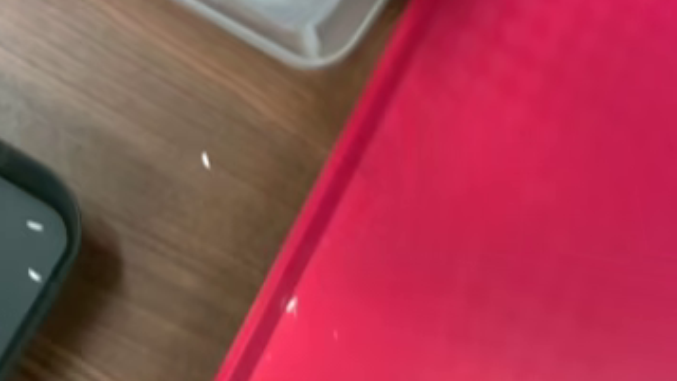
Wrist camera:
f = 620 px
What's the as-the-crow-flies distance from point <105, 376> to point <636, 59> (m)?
0.294 metres

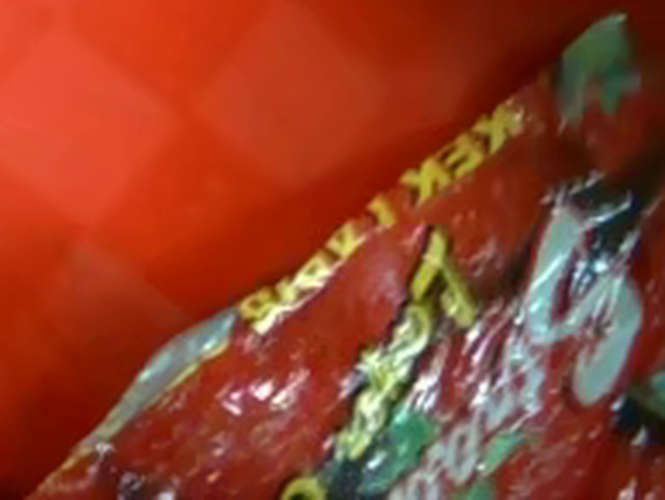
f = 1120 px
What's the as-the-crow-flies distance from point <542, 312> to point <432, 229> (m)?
0.010 metres

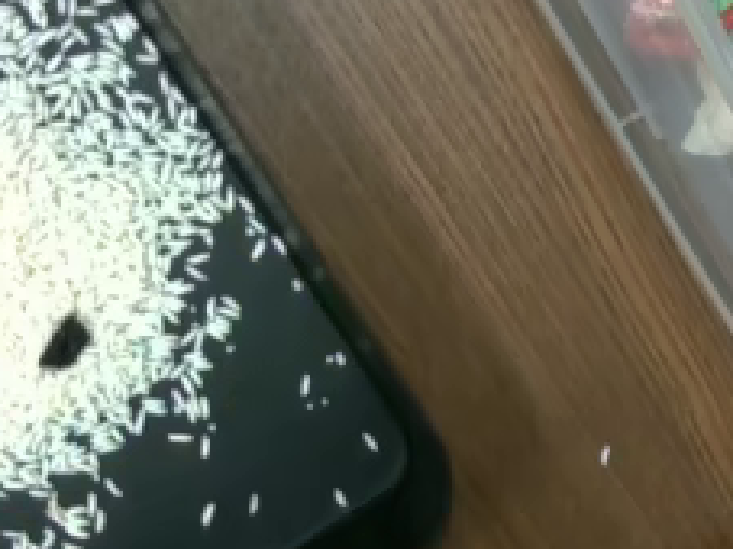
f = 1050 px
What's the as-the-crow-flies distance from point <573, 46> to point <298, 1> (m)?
0.079 metres

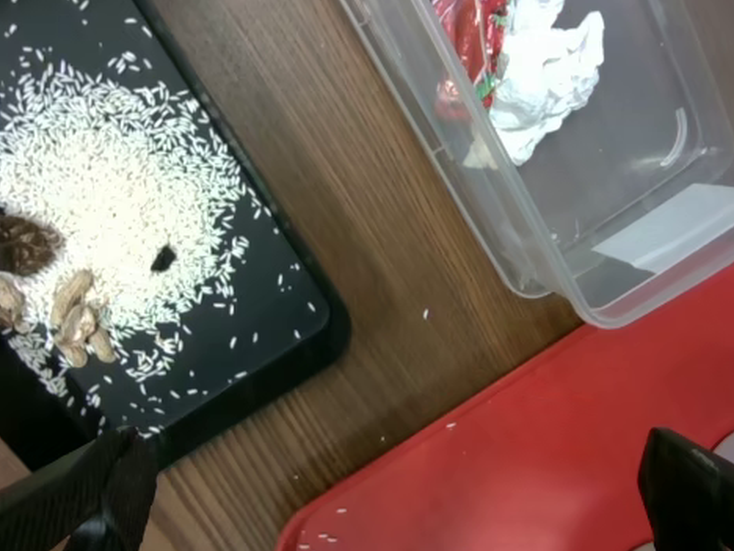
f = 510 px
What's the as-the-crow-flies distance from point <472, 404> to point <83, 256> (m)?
0.258 metres

